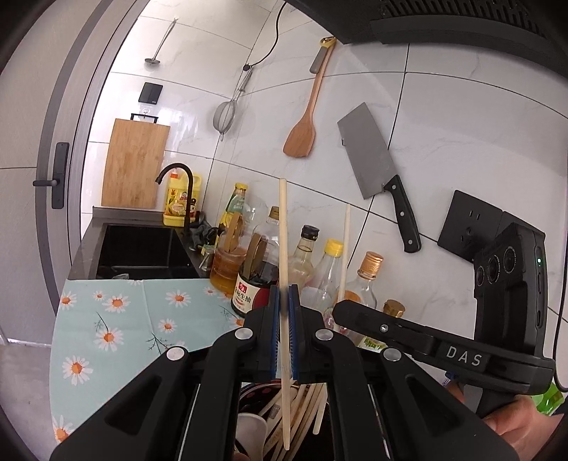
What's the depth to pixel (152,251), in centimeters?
83.2 centimetres
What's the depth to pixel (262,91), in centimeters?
65.9 centimetres
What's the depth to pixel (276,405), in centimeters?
16.4 centimetres
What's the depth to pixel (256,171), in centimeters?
65.2 centimetres
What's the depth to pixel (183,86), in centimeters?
69.2 centimetres
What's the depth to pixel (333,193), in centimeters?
43.5 centimetres
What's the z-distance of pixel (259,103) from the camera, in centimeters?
66.7 centimetres
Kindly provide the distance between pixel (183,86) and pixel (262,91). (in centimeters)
36.9 centimetres
